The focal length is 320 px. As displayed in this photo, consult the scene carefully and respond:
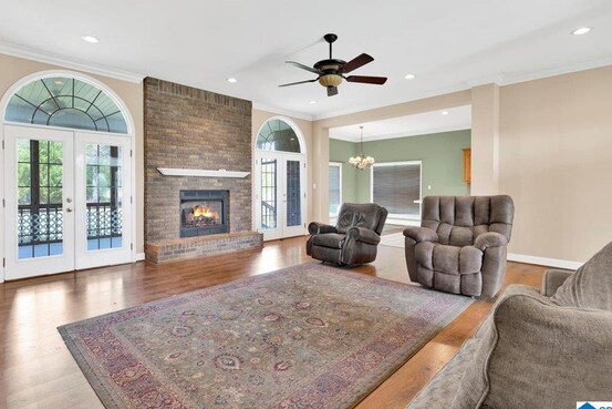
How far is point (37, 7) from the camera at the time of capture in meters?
2.91

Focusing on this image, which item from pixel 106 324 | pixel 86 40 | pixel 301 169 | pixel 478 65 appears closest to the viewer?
pixel 106 324

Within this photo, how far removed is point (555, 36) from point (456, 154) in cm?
550

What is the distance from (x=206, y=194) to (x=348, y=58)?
3.38 metres

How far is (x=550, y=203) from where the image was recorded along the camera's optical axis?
491cm

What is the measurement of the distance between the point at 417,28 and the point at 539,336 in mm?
3578

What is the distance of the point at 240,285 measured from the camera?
380 centimetres

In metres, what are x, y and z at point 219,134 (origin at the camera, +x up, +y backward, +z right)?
(1.31, -5.94, -1.62)

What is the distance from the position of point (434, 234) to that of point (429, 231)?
89mm

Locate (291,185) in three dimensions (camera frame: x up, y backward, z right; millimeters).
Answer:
(447, -7516, -346)

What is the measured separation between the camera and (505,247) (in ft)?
11.4

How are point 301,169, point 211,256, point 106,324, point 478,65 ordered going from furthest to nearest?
point 301,169
point 211,256
point 478,65
point 106,324

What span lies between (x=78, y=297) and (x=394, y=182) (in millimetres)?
8997

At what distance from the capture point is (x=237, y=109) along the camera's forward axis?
6.18 meters

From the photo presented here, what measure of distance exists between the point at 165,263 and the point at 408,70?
4627 millimetres

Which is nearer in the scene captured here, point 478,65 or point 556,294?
point 556,294

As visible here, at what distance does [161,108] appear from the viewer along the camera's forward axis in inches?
202

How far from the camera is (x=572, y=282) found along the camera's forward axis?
5.61 ft

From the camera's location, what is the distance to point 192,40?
3.69 metres

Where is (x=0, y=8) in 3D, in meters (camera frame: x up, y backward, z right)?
(1.88, -2.92, -2.92)

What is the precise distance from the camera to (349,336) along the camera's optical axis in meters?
2.59

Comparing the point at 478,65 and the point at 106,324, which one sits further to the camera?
the point at 478,65

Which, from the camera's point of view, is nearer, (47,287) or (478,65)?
(47,287)
